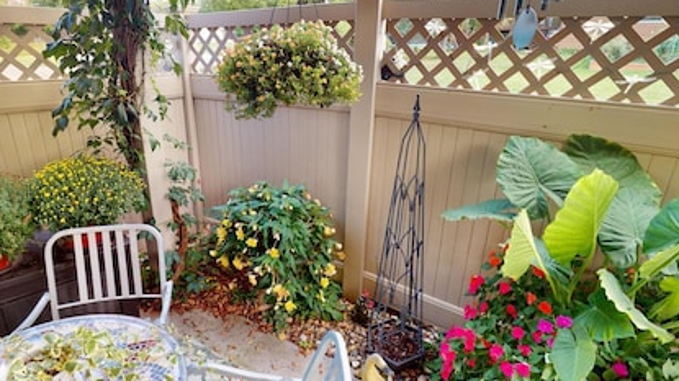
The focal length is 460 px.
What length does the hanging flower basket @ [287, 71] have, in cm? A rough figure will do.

It measures roughly 56 cm.

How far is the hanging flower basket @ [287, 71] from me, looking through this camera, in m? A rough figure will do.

Approximately 1.79 m.

